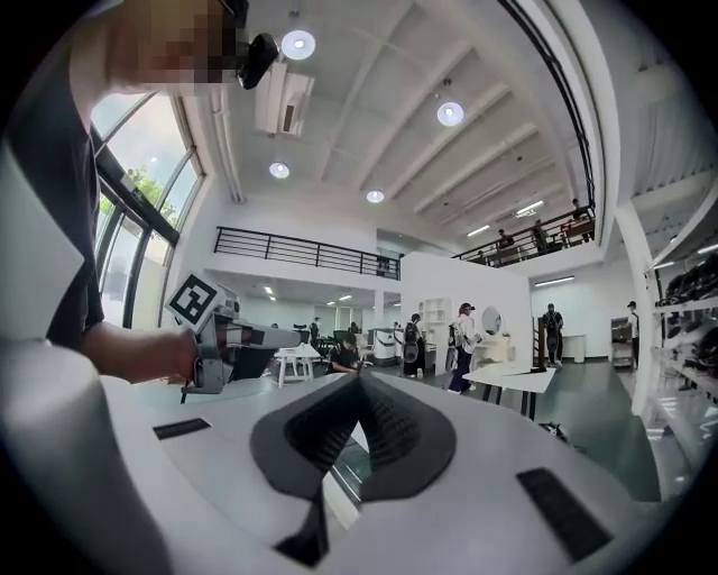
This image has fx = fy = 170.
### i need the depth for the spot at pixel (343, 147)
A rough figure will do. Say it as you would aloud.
four hundred twenty-seven centimetres

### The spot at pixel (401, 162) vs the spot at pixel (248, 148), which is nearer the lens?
the spot at pixel (248, 148)

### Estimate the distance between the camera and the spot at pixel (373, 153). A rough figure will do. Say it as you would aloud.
four hundred forty-eight centimetres

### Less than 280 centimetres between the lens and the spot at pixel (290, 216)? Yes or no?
no

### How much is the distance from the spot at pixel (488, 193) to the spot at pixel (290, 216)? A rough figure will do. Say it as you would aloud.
seven hundred sixteen centimetres

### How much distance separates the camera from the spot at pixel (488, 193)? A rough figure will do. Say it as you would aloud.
four hundred ninety-three centimetres

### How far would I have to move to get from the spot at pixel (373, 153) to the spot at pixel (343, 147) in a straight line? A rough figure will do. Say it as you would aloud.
ninety-three centimetres

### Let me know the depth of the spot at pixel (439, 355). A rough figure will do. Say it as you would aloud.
three hundred seventy-seven centimetres

